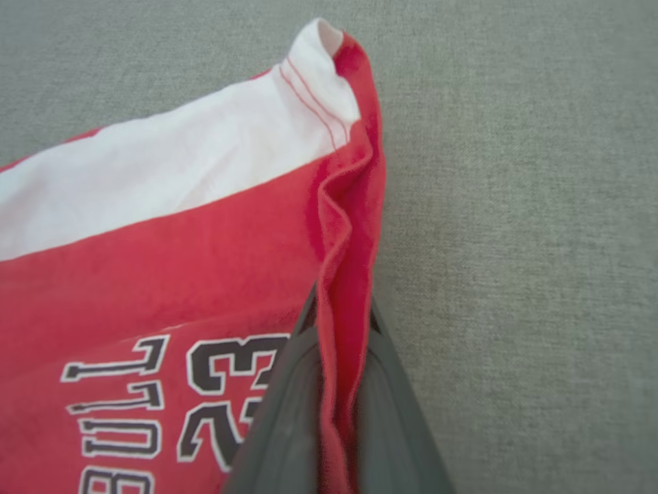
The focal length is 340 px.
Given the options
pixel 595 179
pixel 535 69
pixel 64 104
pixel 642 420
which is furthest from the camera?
pixel 64 104

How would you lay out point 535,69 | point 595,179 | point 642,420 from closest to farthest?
point 642,420, point 595,179, point 535,69

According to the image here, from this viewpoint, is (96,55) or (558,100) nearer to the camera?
(558,100)

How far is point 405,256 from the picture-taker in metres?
0.11

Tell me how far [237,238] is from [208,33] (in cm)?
11.4

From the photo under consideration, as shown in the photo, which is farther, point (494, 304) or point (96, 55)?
point (96, 55)

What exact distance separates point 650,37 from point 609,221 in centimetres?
8.9

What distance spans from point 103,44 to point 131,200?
0.349ft

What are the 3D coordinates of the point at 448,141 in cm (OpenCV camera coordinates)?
(4.3, -3.8, 12.0)

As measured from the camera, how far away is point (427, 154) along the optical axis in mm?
119

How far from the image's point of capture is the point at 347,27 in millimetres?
151

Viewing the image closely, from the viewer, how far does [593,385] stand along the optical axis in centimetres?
8.5

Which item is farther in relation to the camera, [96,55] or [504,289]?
[96,55]

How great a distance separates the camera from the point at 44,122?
0.16m

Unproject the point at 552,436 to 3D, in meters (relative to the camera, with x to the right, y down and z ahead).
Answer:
(0.061, 0.052, 0.083)

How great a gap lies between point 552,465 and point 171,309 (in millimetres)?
119

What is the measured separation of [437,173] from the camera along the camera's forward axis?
116mm

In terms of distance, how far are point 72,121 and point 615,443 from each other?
0.763 feet

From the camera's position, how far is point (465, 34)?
139mm

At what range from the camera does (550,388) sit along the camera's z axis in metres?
0.09

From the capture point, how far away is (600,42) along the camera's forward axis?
0.13m

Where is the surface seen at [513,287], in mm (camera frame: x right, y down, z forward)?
(56, 12, 98)

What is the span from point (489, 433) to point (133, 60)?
210mm
